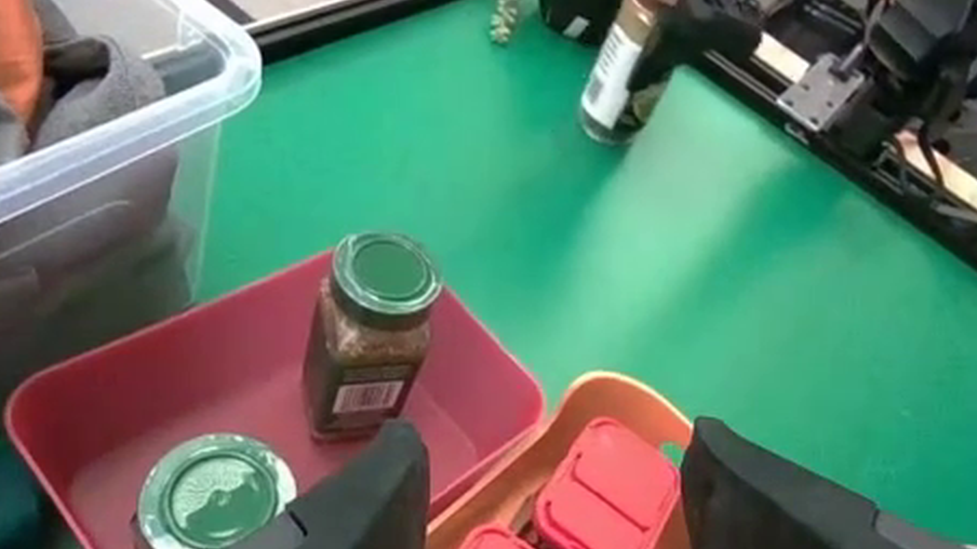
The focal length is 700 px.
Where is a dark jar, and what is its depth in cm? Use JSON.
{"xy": [379, 292], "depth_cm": 27.3}
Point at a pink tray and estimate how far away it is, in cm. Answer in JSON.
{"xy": [195, 379], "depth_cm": 31.9}
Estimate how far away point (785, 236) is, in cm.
59.0
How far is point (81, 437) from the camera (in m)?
0.287
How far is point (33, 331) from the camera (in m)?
0.273
